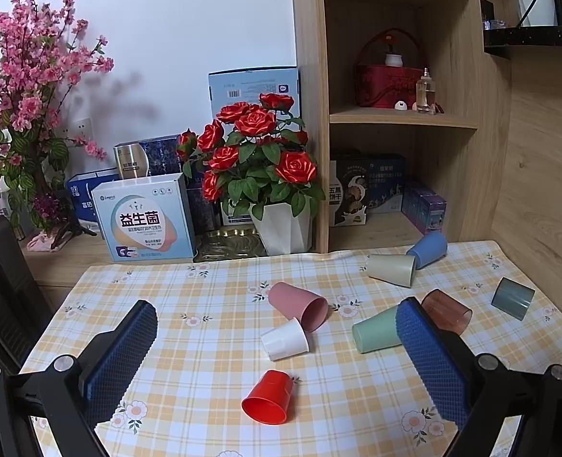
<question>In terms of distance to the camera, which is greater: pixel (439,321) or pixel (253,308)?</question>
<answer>Pixel (253,308).</answer>
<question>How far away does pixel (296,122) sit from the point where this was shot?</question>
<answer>~0.618 m.</answer>
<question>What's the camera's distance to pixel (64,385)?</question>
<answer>~0.056 m.</answer>
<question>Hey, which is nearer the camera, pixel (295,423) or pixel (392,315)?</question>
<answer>Pixel (295,423).</answer>
